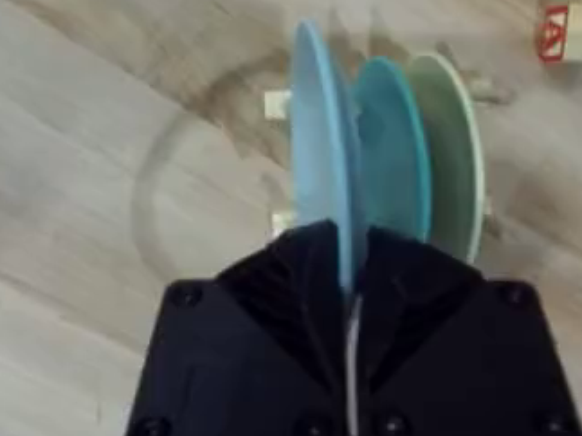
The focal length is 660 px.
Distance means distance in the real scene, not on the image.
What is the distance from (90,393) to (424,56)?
0.887ft

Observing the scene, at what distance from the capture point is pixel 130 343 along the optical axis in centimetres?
39.4

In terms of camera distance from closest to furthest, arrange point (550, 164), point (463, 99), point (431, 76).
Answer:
point (463, 99) < point (431, 76) < point (550, 164)

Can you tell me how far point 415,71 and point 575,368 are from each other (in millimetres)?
236

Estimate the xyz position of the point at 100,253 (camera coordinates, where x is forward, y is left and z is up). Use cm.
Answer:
(38.1, 10.6, -1.9)

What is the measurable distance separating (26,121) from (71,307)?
0.106m

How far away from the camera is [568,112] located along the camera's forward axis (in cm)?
37.8

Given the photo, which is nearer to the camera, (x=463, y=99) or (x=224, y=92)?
(x=463, y=99)

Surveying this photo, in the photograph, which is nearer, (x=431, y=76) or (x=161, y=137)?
(x=431, y=76)

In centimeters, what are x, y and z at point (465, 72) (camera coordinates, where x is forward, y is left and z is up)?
(36.9, -10.1, 8.4)

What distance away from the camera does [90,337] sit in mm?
392

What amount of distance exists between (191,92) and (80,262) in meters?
0.114

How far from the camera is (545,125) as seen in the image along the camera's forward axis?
1.242ft

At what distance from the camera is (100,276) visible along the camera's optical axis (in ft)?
1.260

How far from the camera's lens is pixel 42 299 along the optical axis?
385 millimetres

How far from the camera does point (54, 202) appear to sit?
0.374 meters

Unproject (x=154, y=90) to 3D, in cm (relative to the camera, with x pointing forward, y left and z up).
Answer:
(36.3, 7.4, 6.9)

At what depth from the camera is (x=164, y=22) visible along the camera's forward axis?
0.355 meters

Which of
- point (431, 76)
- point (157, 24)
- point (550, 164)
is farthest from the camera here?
point (550, 164)

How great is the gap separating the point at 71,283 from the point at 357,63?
0.667 feet

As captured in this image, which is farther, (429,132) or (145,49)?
(145,49)

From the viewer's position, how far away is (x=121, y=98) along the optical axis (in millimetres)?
363

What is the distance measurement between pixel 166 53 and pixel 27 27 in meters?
0.071
